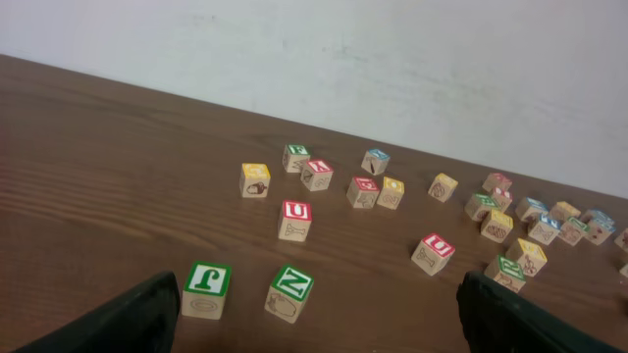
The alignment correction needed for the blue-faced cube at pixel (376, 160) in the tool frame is 94 mm to the right and 126 mm down.
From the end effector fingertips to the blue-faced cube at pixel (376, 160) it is 424 mm.
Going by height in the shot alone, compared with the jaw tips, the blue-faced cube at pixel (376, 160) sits higher.
